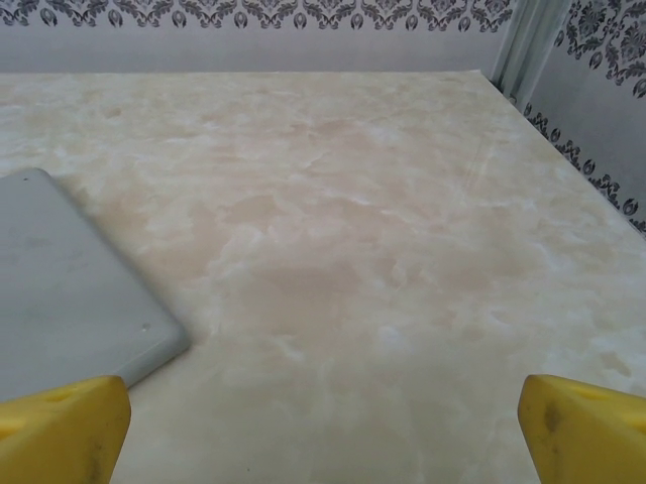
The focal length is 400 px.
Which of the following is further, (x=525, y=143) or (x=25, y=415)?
(x=525, y=143)

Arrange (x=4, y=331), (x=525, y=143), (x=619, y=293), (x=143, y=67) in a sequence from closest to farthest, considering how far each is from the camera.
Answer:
(x=4, y=331)
(x=619, y=293)
(x=525, y=143)
(x=143, y=67)

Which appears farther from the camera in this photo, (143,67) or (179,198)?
(143,67)

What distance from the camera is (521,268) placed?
0.23 metres

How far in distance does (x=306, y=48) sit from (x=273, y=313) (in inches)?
13.12

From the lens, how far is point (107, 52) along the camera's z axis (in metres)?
0.40

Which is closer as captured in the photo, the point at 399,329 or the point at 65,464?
the point at 65,464

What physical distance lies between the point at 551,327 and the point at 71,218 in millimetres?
269

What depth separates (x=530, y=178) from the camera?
0.994ft

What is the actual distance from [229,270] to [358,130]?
182 mm

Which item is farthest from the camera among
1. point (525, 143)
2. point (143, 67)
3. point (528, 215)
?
point (143, 67)

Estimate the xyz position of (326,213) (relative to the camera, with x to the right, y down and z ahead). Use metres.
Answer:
(0.002, -0.022, 0.260)

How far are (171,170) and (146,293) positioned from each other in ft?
0.41

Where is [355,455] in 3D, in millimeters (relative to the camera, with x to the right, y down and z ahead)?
(13, 84, 158)

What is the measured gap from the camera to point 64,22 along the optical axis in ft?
1.24

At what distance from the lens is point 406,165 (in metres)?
0.30

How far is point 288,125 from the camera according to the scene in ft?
1.10

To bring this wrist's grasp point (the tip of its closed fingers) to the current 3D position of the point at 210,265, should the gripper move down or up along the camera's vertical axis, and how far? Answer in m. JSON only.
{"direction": "up", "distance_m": 0.024}

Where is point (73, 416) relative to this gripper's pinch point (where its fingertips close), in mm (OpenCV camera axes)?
(-48, -3, -19)

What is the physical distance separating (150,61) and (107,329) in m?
0.34

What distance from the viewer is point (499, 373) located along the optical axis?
187mm

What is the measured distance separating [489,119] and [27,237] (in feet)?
1.21

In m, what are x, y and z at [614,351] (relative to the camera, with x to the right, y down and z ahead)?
(0.148, 0.053, 0.199)

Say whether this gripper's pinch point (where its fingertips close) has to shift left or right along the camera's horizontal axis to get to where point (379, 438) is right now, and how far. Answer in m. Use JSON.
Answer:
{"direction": "right", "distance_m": 0.022}

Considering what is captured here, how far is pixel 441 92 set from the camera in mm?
404

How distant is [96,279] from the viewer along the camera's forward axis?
19.3cm

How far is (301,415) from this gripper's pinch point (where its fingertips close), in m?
0.08
